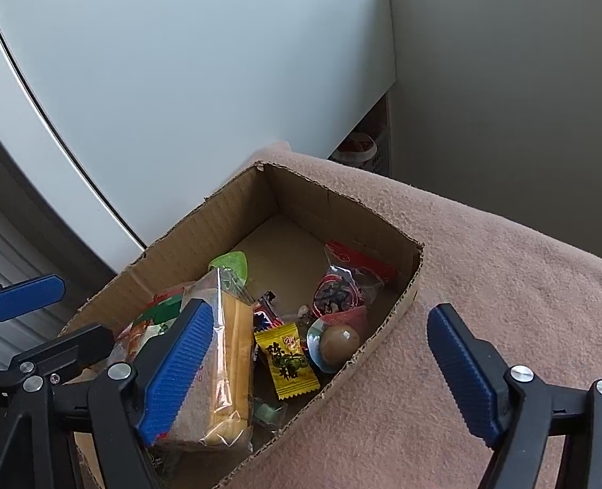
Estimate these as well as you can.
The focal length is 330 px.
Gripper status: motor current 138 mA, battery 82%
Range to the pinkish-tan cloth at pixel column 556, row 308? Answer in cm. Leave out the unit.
19.6
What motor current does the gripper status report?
138 mA
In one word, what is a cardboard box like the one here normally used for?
Storage
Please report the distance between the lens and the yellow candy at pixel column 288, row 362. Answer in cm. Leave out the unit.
19.8
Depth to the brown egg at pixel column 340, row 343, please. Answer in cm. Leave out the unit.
19.4
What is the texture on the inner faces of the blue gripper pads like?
Fine ridges
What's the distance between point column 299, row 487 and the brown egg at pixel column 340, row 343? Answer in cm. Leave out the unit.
10.4
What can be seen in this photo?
Open box of packaged snacks, fuzzy cloth, pale panels, gripper fingers
